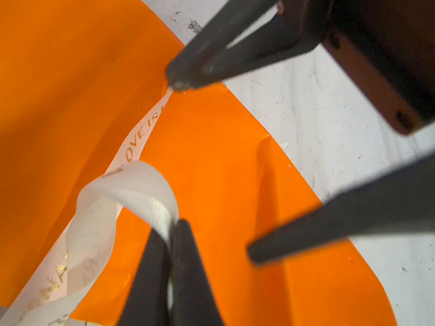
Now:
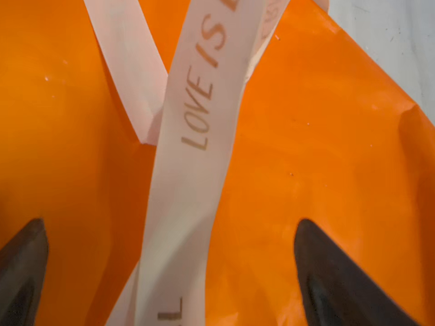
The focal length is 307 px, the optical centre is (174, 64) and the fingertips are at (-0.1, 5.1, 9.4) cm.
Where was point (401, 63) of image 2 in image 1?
[282, 117]
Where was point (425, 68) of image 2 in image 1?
[301, 122]
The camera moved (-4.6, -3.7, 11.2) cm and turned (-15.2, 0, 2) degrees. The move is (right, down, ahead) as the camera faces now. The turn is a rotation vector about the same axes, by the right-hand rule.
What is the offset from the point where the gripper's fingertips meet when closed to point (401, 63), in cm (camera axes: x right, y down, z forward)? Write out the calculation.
Same point in image 1: (282, 117)
Lens distortion: small
Without the rotation = (282, 117) rotated by (15.2, 0, -2) degrees = (281, 31)
Parallax in x = 281 − 401 = -120 px
Pixels from centre = 281 − 174 = 107 px
Depth = (focal length × move right − pixels from centre × move ahead) ÷ parallax = (307 × (-4.6) − 107 × 11.2) ÷ (-120) = (-1412.2 − 1198.4) ÷ (-120) = -2610.6 ÷ (-120) = 21.8 cm
Right of the camera = (x − centre x) × depth ÷ focal length = (401 − 174) × 21.8 ÷ 307 = 16.1 cm
Down from the camera = (y − centre y) × depth ÷ focal length = (63 − 64) × 21.8 ÷ 307 = -0.1 cm
Offset = (right, down, depth) − fingertips = (16.1, -0.1, 21.8) − (-0.1, 5.1, 9.4) = (16.2, -5.2, 12.4) cm
If I closed now, would that point be between the fingertips? no
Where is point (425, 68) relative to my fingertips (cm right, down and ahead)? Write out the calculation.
Same point in image 1: (301, 122)
Lens distortion: small
Without the rotation = (301, 122) rotated by (15.2, 0, -2) degrees = (300, 35)
Parallax in x = 300 − 425 = -125 px
Pixels from centre = 300 − 174 = 126 px
Depth = (focal length × move right − pixels from centre × move ahead) ÷ parallax = (307 × (-4.6) − 126 × 11.2) ÷ (-125) = (-1412.2 − 1411.2) ÷ (-125) = -2823.4 ÷ (-125) = 22.6 cm
Right of the camera = (x − centre x) × depth ÷ focal length = (425 − 174) × 22.6 ÷ 307 = 18.5 cm
Down from the camera = (y − centre y) × depth ÷ focal length = (68 − 64) × 22.6 ÷ 307 = 0.3 cm
Offset = (right, down, depth) − fingertips = (18.5, 0.3, 22.6) − (-0.1, 5.1, 9.4) = (18.6, -4.8, 13.2) cm
If I closed now, would that point be between the fingertips? no
